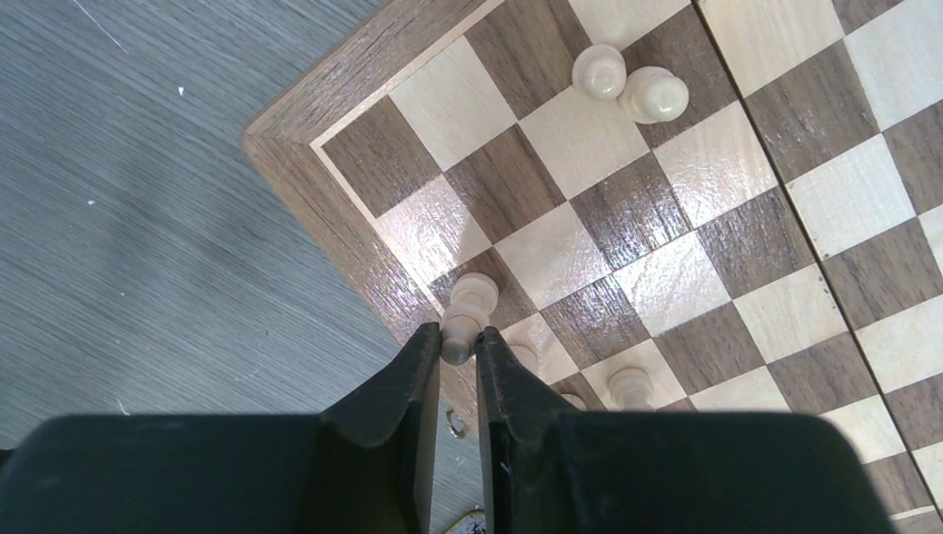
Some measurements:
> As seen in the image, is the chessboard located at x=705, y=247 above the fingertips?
yes
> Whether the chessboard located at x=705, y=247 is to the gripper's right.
yes
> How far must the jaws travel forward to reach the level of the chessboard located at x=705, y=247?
2.7 centimeters
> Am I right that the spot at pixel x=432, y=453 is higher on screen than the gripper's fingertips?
no
